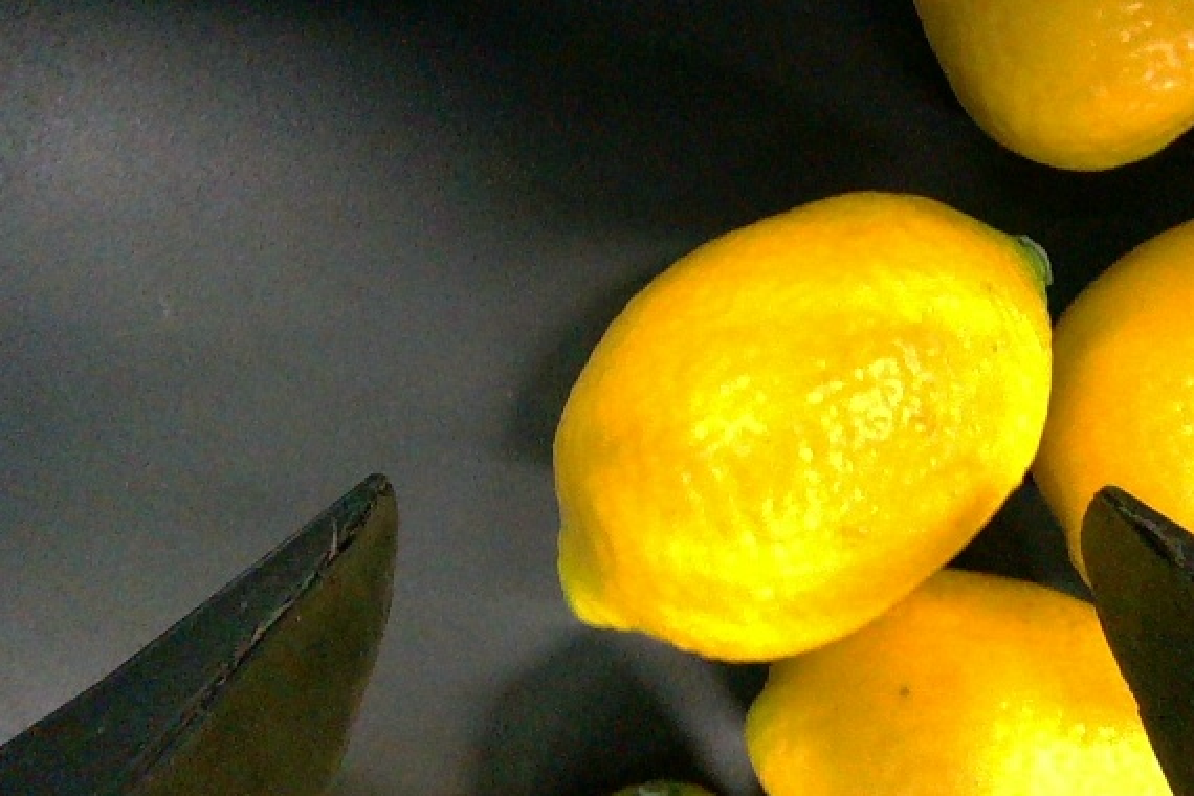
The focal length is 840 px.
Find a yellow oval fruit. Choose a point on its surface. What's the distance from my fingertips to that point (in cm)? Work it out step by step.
Where the fingertips would meet: at (736, 511), depth ≈ 10.0 cm
Yellow oval fruit: at (807, 413), depth ≈ 10.1 cm
Forward = object depth - fingertip depth = 10.1 - 10.0 = 0.1 cm
Right of the fingertips ≈ 0.9 cm
Down from the fingertips ≈ -1.2 cm
Total distance = √(forward² + right² + down²) = √(0.1² + 0.9² + (-1.2)²) = 1.5 cm
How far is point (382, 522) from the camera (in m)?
0.094
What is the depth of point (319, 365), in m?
0.145
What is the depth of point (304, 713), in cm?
7.9
